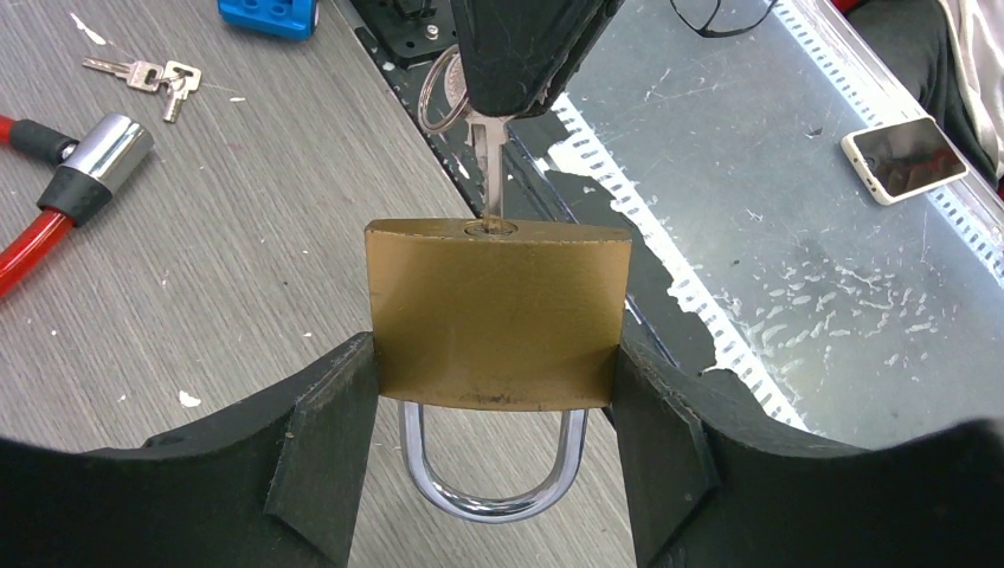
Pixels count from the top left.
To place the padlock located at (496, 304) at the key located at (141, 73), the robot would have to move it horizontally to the left in the image.
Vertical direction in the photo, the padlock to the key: up.
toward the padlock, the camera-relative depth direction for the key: closer
